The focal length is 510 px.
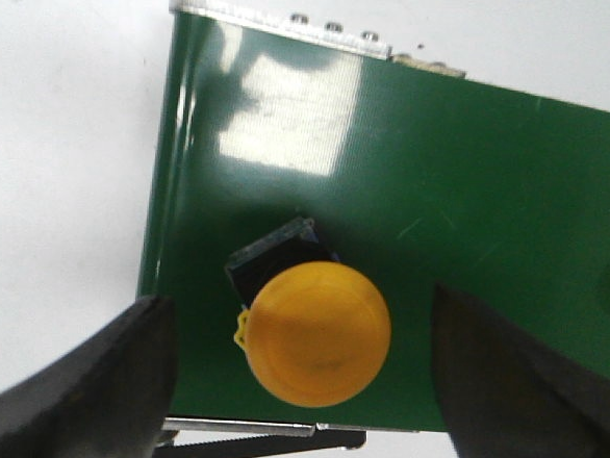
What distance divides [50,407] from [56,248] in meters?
0.199

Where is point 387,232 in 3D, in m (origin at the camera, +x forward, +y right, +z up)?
(0.208, 0.034, -0.001)

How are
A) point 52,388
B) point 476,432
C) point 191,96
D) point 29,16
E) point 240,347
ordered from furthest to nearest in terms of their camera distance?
point 29,16 > point 240,347 > point 191,96 > point 476,432 > point 52,388

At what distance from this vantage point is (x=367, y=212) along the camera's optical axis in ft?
0.673

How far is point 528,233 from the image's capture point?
22.0cm

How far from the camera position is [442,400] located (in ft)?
0.397

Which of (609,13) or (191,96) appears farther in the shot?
(609,13)

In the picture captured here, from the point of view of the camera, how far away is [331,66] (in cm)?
18.8

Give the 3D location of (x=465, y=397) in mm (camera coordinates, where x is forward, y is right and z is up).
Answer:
(108, 33, -35)

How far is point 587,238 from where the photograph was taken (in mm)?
226

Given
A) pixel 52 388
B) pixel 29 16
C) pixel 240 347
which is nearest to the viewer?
pixel 52 388

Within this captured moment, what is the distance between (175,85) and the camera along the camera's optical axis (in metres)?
0.183

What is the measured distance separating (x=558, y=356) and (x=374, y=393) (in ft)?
0.472

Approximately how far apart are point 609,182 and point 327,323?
0.155 m

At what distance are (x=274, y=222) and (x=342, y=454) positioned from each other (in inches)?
6.82

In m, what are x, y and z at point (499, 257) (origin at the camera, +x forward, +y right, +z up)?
(0.220, 0.083, -0.012)

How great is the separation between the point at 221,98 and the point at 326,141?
4.2cm

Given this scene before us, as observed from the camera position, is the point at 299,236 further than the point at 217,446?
No

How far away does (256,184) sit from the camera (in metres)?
0.194

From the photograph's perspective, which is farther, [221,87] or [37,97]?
[37,97]

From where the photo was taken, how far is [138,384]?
99 mm

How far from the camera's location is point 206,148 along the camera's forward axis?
0.187 meters

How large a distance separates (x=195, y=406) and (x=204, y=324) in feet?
0.113
